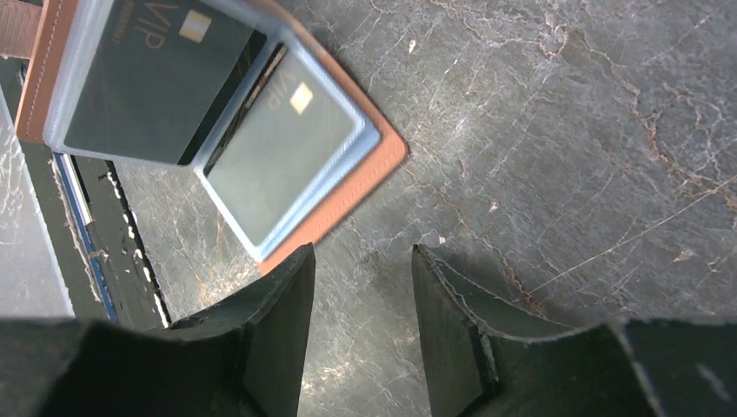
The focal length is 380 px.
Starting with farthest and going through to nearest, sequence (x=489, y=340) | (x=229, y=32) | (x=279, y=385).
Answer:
(x=229, y=32) > (x=279, y=385) > (x=489, y=340)

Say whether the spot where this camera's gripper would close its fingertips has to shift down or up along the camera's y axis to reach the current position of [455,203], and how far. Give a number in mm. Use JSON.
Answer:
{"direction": "up", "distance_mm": 19}

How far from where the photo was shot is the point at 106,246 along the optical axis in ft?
0.94

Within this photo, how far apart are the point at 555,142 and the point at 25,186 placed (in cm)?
44.7

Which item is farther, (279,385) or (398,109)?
(398,109)

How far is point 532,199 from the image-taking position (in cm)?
13.3

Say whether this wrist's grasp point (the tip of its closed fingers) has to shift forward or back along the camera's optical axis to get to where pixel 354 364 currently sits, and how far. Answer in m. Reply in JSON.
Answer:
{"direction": "forward", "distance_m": 0.026}

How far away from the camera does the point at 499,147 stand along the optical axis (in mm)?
138

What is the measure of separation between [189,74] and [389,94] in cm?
8.7

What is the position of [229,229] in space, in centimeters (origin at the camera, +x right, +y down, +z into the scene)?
(-7.9, 1.1, 21.5)

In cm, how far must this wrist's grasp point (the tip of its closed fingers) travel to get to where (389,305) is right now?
3.1

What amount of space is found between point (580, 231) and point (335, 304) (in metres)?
0.11

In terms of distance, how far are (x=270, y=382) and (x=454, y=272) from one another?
0.06 m

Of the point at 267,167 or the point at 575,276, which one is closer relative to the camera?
the point at 575,276

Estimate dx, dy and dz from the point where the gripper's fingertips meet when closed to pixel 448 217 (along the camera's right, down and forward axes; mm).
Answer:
(34, -14, -1)

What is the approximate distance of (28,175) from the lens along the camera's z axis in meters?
0.35

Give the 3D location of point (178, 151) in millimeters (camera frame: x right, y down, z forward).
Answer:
(-95, -29, 189)

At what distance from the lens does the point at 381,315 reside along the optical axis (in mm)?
167

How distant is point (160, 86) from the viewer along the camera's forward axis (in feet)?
0.52

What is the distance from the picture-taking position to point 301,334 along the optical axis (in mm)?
117

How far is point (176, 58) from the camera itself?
0.506ft

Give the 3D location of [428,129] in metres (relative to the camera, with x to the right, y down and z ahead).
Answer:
(0.025, -0.032, 0.151)

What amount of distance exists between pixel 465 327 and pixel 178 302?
0.23m

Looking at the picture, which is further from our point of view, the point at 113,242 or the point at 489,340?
the point at 113,242

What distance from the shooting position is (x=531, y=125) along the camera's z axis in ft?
0.43

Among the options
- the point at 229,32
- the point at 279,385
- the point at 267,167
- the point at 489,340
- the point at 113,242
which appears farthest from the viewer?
the point at 113,242

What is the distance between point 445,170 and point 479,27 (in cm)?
5.4
